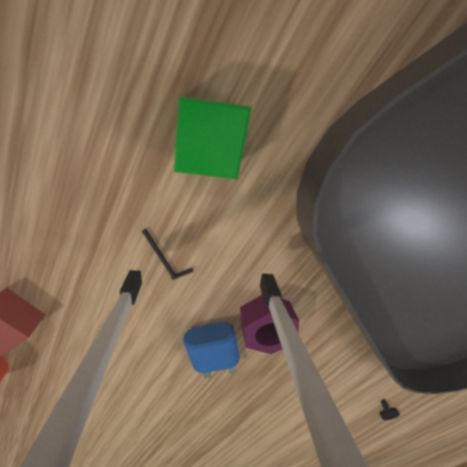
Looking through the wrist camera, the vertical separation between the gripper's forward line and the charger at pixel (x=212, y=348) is 6.6 centimetres down.
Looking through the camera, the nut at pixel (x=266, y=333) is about 19.8 centimetres away.
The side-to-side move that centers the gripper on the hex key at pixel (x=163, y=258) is 2.5 centimetres to the left.
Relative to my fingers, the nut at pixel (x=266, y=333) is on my right.
